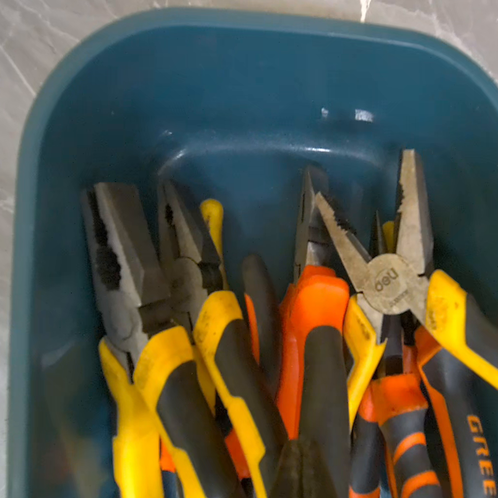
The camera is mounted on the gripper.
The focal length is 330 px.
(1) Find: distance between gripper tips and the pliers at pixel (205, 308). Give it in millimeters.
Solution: 58mm away.
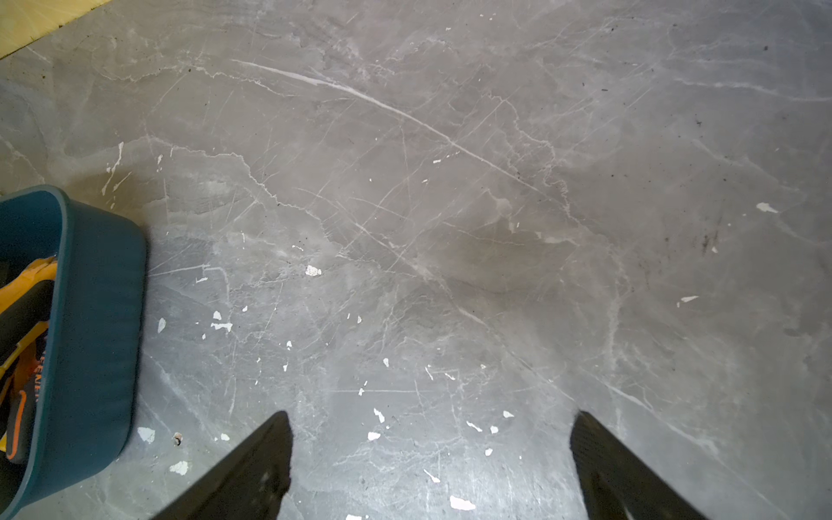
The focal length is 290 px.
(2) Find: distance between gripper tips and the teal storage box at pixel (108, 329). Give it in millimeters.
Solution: 318mm away.
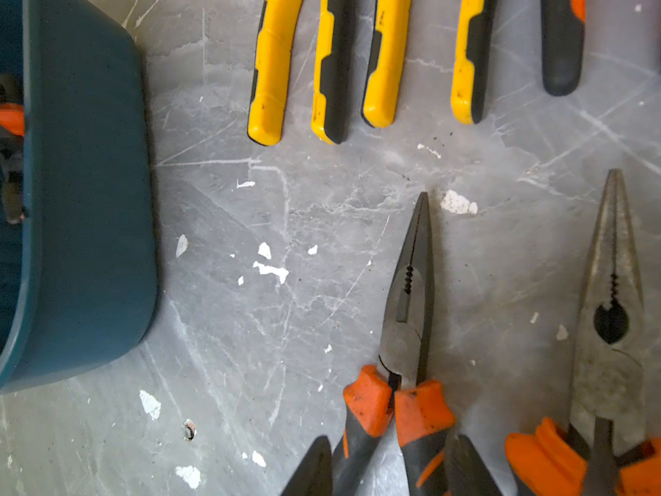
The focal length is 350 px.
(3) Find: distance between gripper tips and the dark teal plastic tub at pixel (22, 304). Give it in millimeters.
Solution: 161mm away.
